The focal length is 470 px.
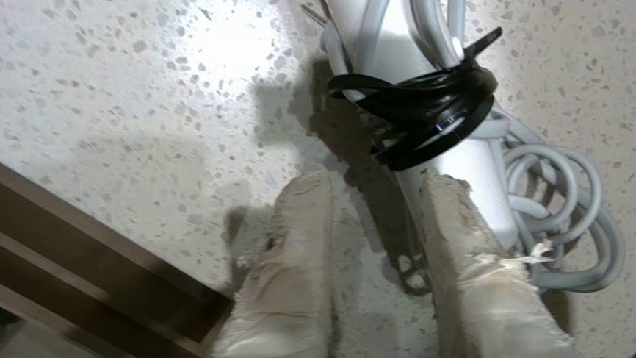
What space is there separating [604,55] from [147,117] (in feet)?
0.687

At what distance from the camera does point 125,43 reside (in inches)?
7.74

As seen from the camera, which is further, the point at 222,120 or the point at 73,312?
the point at 73,312

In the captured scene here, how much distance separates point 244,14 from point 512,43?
12.0 cm

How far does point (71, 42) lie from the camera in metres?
0.195

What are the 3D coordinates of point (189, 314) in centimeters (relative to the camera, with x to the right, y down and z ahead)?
(-21.6, 22.6, 78.4)

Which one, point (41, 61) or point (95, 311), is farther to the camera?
point (95, 311)

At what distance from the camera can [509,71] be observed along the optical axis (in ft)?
0.714

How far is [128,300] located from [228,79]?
664 mm

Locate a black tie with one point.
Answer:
(423, 106)

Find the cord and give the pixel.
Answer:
(570,213)

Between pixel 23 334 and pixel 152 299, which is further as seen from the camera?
pixel 23 334

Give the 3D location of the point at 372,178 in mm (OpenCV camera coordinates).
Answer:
(26, 0, 222)

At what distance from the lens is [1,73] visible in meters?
0.193

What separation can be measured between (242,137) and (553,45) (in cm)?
14.8

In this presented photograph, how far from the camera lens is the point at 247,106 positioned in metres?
0.206

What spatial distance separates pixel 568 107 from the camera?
0.727 feet

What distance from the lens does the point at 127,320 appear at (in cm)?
72.3

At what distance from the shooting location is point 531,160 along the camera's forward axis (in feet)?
0.696
